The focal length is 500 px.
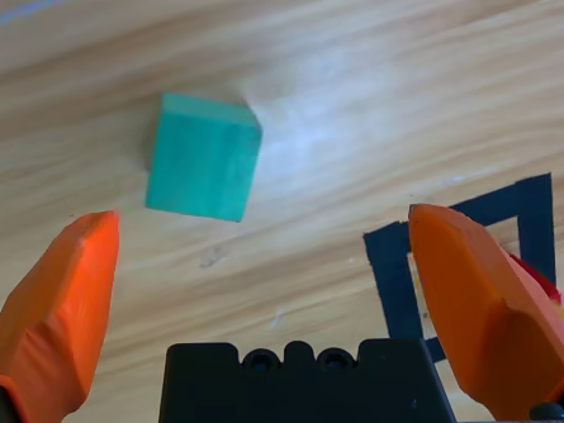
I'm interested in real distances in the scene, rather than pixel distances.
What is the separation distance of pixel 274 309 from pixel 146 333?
71 mm

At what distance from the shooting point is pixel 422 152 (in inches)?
10.00

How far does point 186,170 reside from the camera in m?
0.193

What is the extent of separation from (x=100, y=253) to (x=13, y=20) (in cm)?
13.6

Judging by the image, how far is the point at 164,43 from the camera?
210 millimetres

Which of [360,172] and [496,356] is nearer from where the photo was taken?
[496,356]

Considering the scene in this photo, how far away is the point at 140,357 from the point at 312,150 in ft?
0.489

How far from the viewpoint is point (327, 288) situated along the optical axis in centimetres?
27.7

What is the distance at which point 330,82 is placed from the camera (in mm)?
231

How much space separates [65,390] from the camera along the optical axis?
0.316 ft

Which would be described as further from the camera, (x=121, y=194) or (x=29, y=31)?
(x=121, y=194)

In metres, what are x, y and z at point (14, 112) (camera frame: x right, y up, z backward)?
(-0.118, 0.044, -0.209)

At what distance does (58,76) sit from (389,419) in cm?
19.7

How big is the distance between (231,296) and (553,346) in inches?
7.67

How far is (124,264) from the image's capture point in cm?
24.9

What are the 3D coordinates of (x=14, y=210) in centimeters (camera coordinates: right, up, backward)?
(-12.8, 0.0, -22.7)

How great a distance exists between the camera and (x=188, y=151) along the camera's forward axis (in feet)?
0.623

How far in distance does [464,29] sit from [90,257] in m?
0.198

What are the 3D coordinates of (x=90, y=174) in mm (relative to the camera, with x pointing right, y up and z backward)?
(-90, 18, -227)

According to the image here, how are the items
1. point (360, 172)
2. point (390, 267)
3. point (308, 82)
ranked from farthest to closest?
1. point (390, 267)
2. point (360, 172)
3. point (308, 82)

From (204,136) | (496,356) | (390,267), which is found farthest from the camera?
(390,267)

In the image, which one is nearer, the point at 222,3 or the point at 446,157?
the point at 222,3

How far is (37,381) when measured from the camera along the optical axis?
0.284 ft
